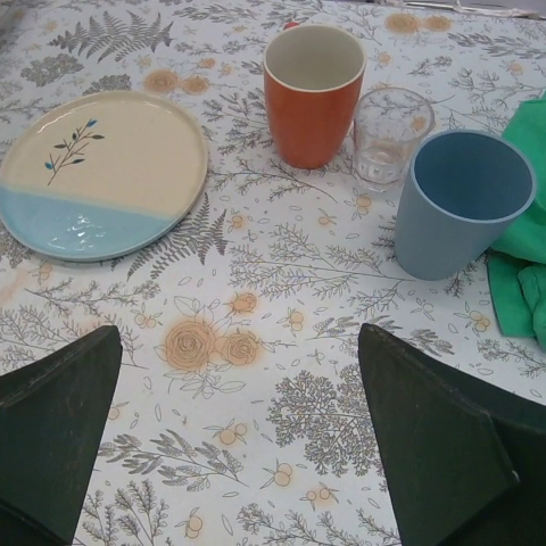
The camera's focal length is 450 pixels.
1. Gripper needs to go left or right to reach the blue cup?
The blue cup lies to the gripper's right.
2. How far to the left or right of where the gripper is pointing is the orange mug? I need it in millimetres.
To be in line with the orange mug, the fingertips should slide 62 mm right.
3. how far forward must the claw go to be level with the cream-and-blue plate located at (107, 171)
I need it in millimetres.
Along the gripper's pointing direction, the cream-and-blue plate lies ahead of the fingertips by 287 mm.
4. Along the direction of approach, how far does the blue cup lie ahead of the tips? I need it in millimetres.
Only counting the approach direction, the blue cup is forward of the fingertip plane by 186 mm.
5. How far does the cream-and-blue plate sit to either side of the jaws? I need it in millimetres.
The left/right displacement of the cream-and-blue plate relative to the tool tip is 135 mm left.
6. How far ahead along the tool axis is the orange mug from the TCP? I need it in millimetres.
Projected onto the approach axis, the distance from the fingertips to the orange mug comes to 310 mm.
